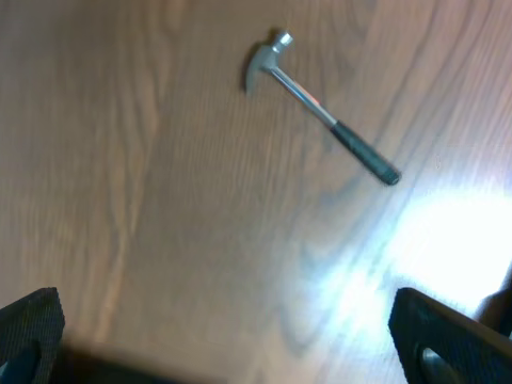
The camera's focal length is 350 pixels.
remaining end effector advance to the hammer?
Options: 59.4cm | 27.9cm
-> 27.9cm
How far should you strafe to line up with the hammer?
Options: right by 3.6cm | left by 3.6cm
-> right by 3.6cm
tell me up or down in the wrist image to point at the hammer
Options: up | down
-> up
